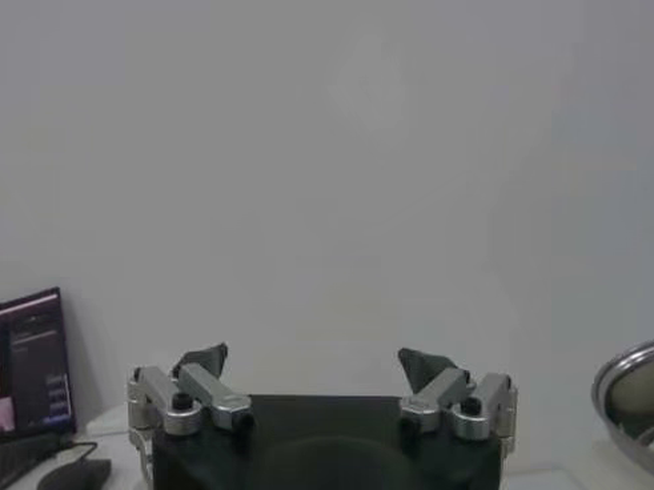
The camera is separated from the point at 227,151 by 69.6 cm.
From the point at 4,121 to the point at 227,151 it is 44.4 cm.
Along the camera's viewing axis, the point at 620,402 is 40.6 cm out.
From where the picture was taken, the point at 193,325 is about 71.8 cm away.
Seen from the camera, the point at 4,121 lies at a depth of 76.2 cm.
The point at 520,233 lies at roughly 63.2 cm from the camera.
